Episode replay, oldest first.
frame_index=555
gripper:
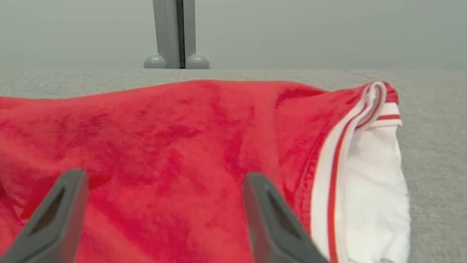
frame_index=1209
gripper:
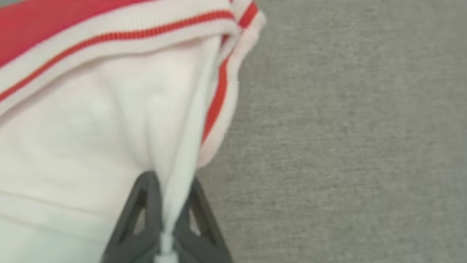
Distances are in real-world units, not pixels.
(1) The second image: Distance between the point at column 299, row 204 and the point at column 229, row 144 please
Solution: 3.5 cm
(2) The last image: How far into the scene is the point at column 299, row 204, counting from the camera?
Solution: 15.6 cm
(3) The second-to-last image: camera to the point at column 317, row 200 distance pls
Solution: 20.4 cm
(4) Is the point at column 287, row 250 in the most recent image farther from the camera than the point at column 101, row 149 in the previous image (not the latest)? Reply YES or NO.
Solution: NO
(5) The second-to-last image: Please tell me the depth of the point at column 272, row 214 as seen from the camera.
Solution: 9.1 cm
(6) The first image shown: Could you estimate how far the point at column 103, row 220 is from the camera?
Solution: 19.0 cm
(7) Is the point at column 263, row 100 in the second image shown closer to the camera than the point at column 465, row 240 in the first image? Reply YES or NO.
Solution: YES
